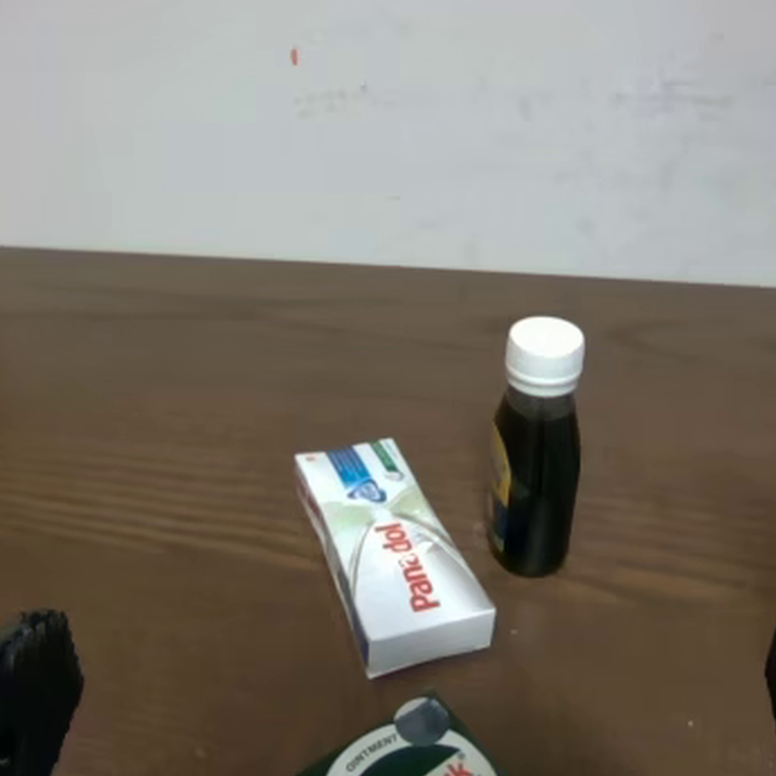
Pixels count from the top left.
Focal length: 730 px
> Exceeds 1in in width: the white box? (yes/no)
Yes
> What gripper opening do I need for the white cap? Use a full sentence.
The width across the white cap works out to 1.1in.
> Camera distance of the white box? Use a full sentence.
From where the picture was taken, the white box is about 10.9in away.
